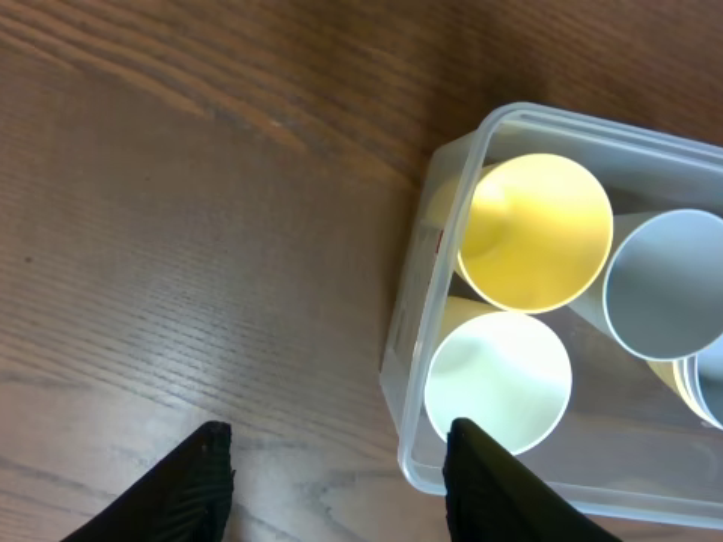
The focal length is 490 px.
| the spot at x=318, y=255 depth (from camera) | 12.1 in |
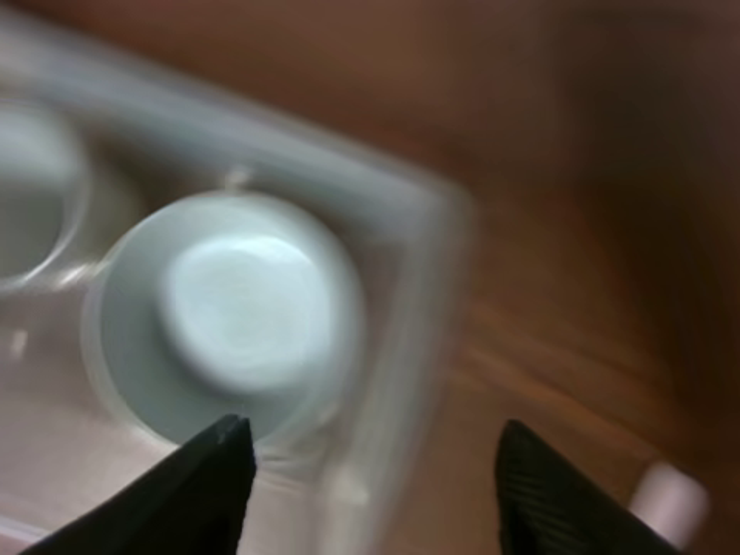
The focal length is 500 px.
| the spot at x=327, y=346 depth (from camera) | 10.8 in |
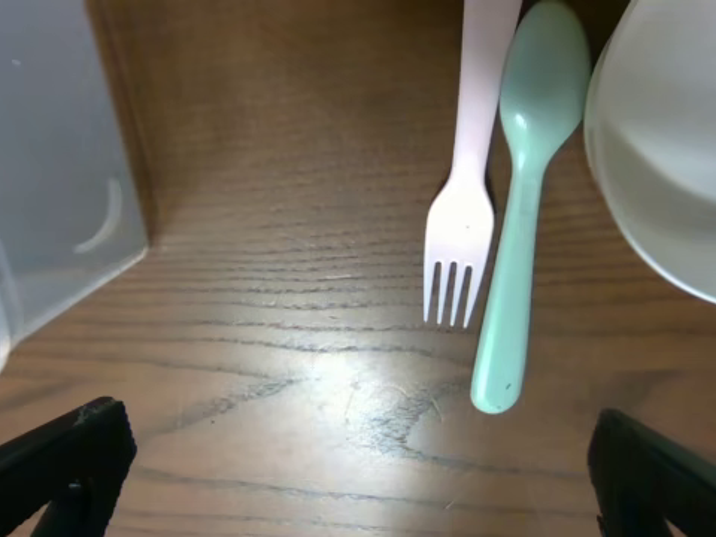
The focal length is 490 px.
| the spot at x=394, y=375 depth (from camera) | 8.4 in |
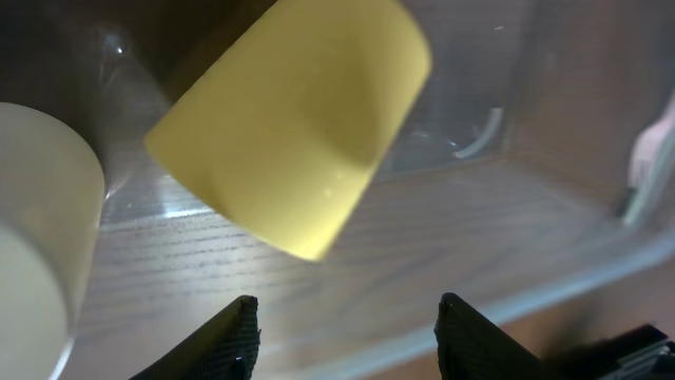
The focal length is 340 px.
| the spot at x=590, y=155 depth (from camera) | 10.2 in |
